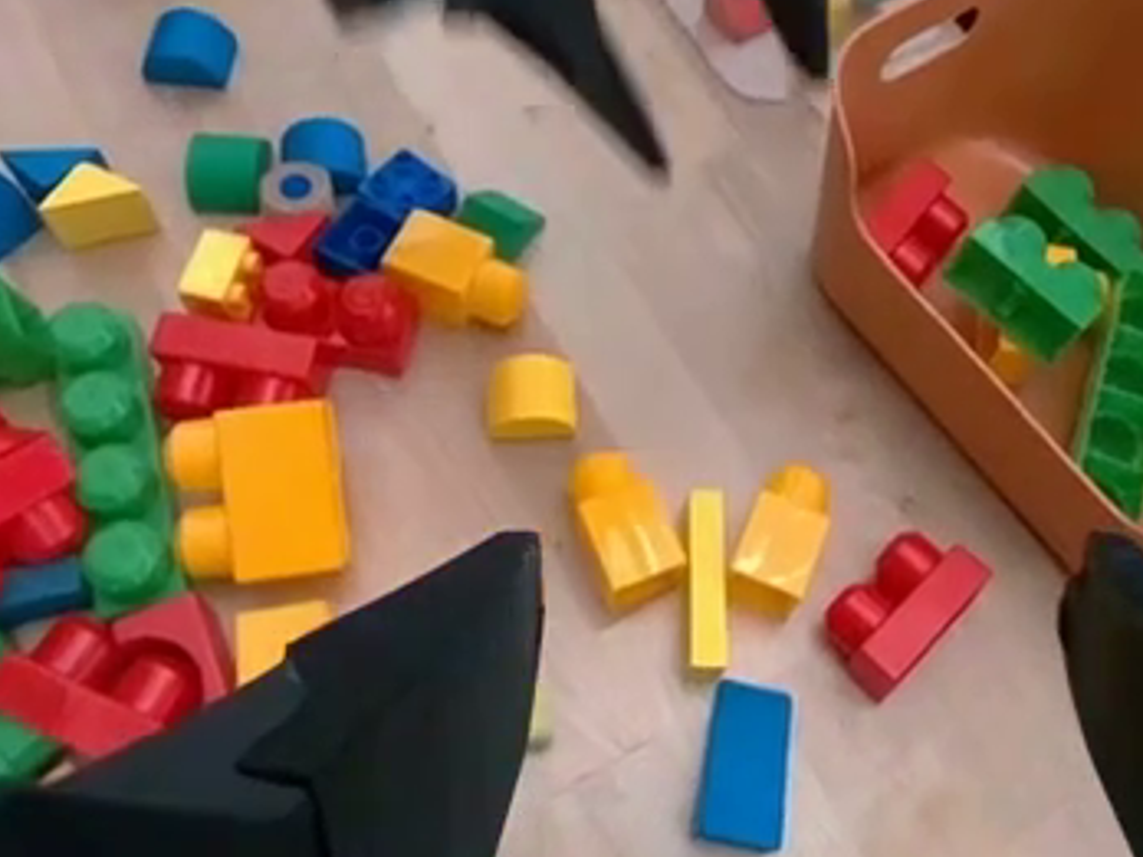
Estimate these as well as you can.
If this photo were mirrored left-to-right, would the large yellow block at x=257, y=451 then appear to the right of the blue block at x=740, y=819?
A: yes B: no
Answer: A
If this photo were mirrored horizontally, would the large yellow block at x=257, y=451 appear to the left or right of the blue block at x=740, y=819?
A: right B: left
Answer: A
